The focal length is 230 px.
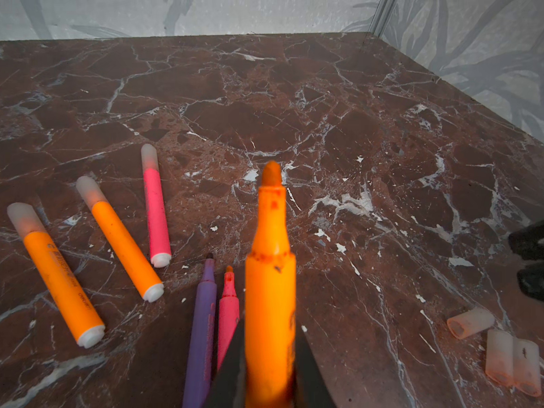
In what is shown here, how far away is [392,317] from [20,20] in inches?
25.60

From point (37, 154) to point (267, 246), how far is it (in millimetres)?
303

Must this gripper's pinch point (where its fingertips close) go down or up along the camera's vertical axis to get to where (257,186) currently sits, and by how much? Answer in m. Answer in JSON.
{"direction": "up", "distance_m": 0.069}

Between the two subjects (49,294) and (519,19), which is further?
(519,19)

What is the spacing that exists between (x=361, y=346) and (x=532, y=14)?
0.69 m

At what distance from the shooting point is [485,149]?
0.39 meters

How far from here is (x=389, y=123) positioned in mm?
387

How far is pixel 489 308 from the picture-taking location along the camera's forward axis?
0.723 ft

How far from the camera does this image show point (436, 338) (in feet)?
0.64

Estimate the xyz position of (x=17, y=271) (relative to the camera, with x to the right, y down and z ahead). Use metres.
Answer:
(-0.193, 0.048, 0.173)

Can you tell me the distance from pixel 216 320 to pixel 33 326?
12.2cm

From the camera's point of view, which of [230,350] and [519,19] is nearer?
[230,350]

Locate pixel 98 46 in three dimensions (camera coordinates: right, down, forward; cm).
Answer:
(-28.9, -24.4, 37.7)

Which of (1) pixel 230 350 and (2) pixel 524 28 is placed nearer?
(1) pixel 230 350

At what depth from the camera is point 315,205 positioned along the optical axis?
25.8 cm

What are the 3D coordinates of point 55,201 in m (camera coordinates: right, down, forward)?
(-0.199, -0.002, 0.209)

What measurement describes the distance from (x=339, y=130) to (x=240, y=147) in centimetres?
16.0

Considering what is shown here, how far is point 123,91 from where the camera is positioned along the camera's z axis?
320 millimetres

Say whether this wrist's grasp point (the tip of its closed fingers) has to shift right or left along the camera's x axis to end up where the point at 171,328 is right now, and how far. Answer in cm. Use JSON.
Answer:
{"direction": "left", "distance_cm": 7.2}

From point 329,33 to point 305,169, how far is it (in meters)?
0.51

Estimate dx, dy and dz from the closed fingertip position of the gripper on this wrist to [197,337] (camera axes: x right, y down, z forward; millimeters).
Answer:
(-50, 35, 63)

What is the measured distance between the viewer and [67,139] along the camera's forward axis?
0.26 m

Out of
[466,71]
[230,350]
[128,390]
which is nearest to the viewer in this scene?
[230,350]

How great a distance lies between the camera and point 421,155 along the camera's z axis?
34.7cm

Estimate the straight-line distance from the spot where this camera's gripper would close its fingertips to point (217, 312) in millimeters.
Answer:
97

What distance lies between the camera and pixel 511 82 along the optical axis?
505 mm

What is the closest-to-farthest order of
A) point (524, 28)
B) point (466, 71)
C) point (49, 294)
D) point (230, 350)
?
point (230, 350) < point (49, 294) < point (524, 28) < point (466, 71)
